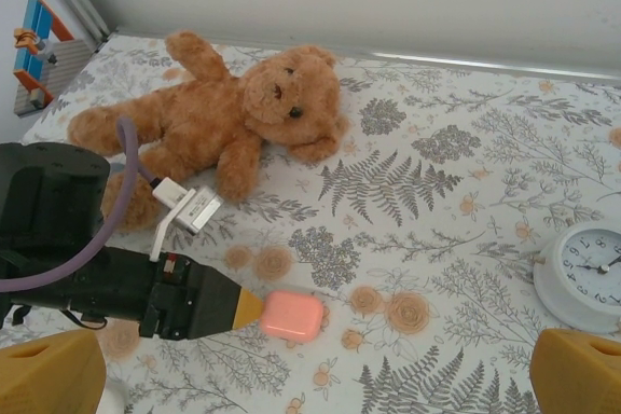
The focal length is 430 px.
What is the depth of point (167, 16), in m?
0.777
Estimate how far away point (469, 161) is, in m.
0.472
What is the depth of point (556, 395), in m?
0.086
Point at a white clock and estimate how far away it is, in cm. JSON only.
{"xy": [603, 274], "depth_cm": 34.3}
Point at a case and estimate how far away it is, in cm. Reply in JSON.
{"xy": [292, 315], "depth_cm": 39.5}
